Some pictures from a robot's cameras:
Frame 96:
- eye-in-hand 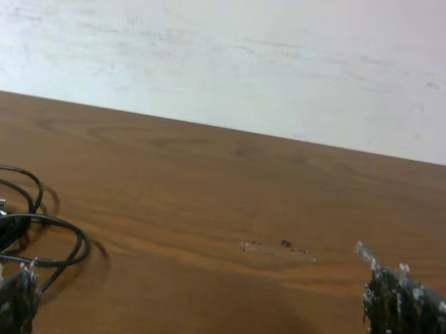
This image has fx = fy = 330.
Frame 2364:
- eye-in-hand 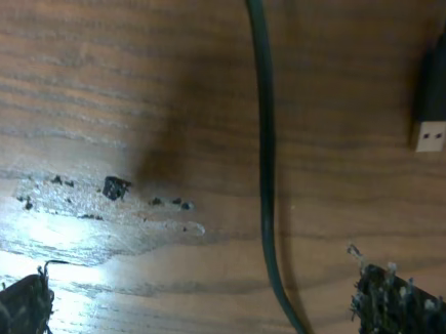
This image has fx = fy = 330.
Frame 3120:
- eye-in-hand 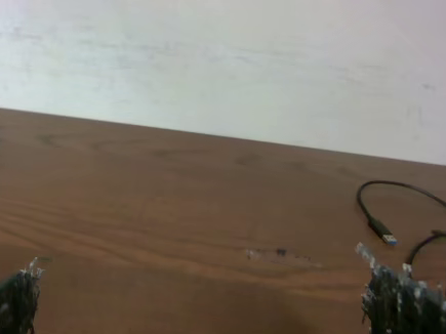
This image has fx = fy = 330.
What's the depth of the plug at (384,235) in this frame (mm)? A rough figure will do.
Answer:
Around 395 mm
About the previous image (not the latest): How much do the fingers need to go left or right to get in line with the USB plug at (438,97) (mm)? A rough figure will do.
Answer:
98 mm to the right
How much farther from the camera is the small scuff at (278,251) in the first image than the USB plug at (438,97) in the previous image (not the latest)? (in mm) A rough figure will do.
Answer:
220 mm
